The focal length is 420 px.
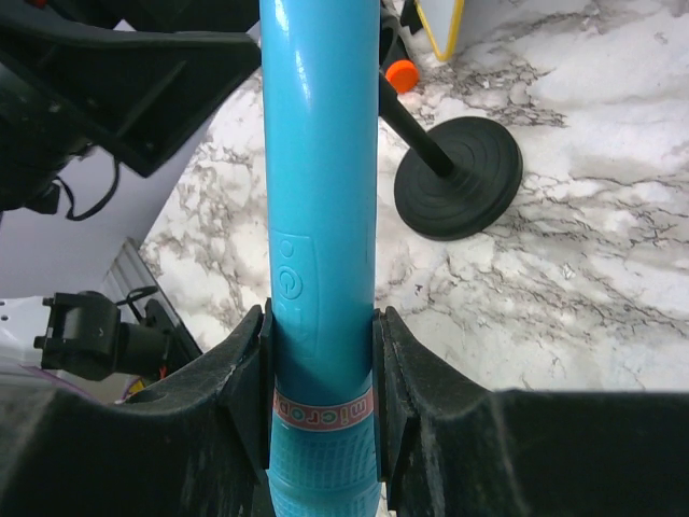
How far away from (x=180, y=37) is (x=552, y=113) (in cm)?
27.8

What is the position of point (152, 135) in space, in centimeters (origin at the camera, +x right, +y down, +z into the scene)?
(-9.7, -6.2, 20.7)

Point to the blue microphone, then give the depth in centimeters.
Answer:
[321,215], 11.3 centimeters

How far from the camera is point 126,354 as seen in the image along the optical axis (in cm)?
50.4

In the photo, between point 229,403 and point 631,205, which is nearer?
point 229,403

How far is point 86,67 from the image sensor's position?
180 millimetres

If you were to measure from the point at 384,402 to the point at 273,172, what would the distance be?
0.223 ft

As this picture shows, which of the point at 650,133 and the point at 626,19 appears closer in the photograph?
the point at 650,133

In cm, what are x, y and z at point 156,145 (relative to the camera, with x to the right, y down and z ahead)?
(-9.6, -5.8, 21.1)

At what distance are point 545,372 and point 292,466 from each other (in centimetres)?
20.4

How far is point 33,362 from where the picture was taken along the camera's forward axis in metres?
0.44

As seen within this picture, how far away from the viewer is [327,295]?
12.0cm

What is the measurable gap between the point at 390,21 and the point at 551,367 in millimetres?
381

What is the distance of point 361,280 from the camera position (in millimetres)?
124

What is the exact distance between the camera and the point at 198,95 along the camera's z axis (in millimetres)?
201

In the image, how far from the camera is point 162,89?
19.4cm

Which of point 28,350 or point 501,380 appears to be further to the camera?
point 28,350

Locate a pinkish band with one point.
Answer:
(321,411)

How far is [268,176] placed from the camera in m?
0.12
